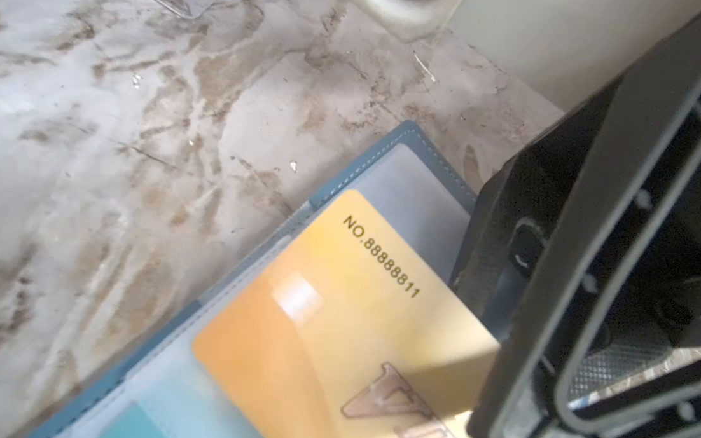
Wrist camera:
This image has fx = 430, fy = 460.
The yellow card located at (x=308, y=367) is at a depth of 4 inches.
The surface at (x=356, y=103) is at a depth of 8 inches.
The surface at (x=166, y=249) is at a depth of 5 inches.
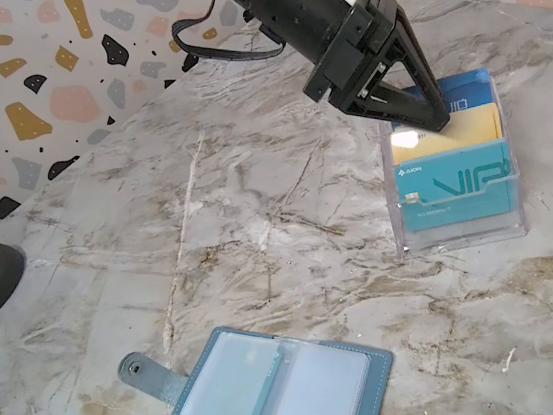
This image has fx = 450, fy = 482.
The surface at (x=457, y=167) is at a depth of 13 inches.
The surface at (x=67, y=379) is at a depth of 17 inches.
The surface at (x=542, y=220) is at a depth of 13 inches.
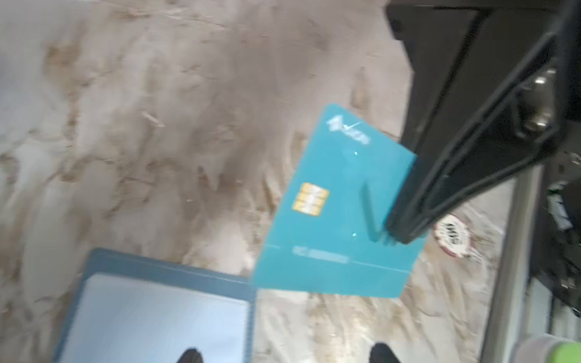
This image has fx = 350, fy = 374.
The slate-blue card holder located at (x=149, y=328) is at a depth of 8 inches.
The surface at (x=175, y=321) is at a depth of 8 inches.
The surface at (x=457, y=102) is at a depth of 5 inches.
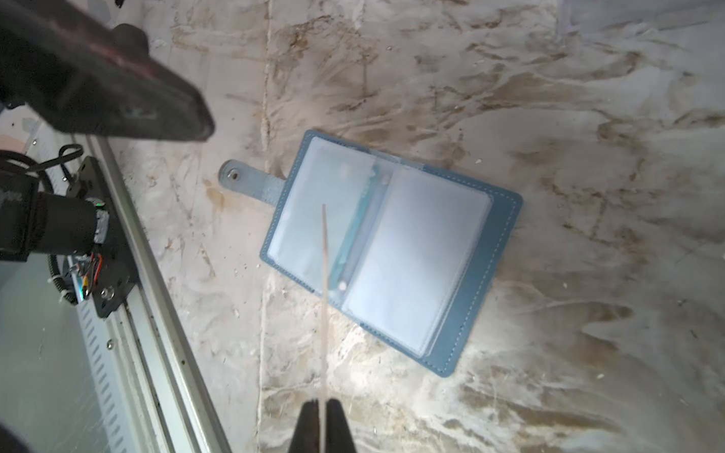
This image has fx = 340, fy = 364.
The card holder located at (x=390, y=249) is at a depth of 8 inches.
The surface at (x=531, y=142) is at a depth of 8 inches.
The surface at (x=271, y=156) is at a depth of 11 inches.
